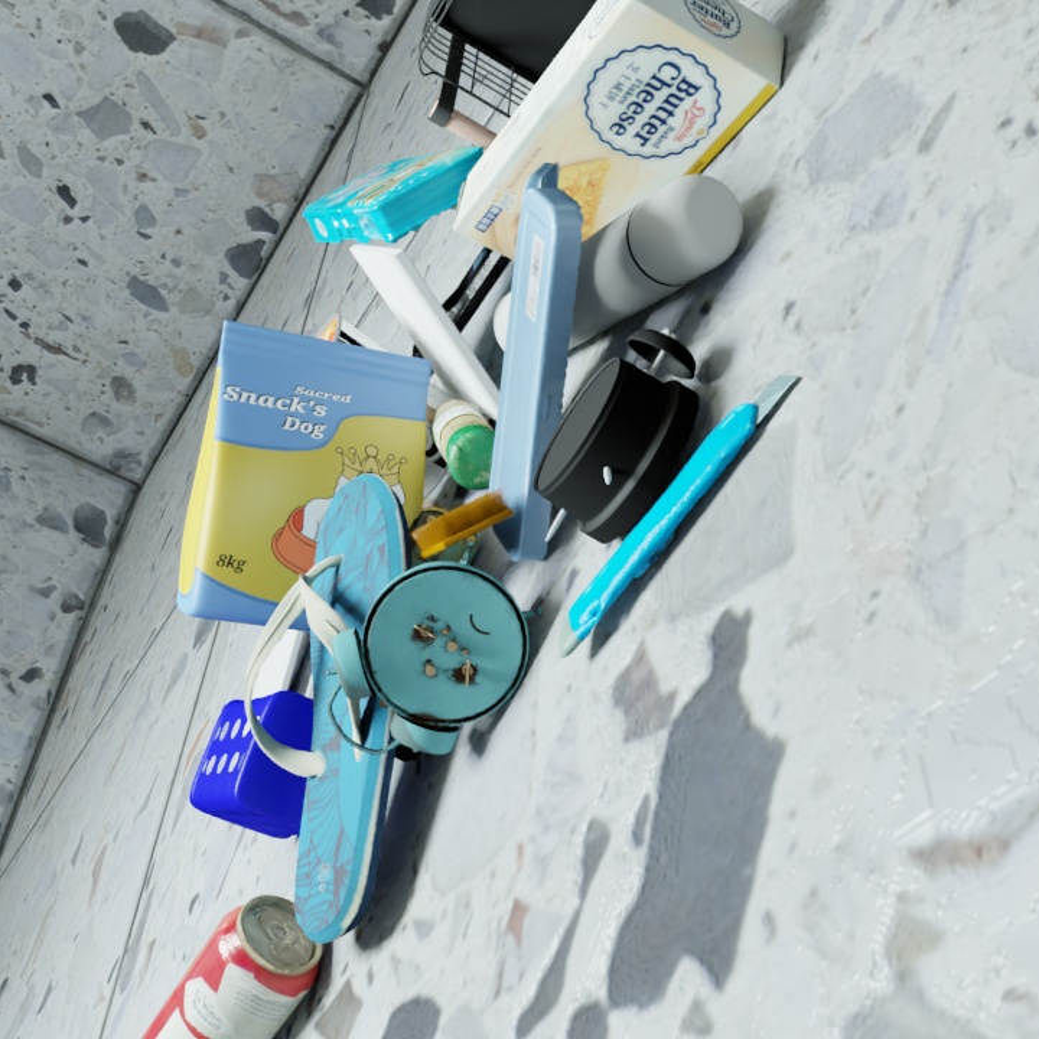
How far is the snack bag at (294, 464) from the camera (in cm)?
93.5
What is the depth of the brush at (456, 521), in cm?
77.4
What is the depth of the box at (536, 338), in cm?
75.3
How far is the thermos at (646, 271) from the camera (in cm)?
78.1
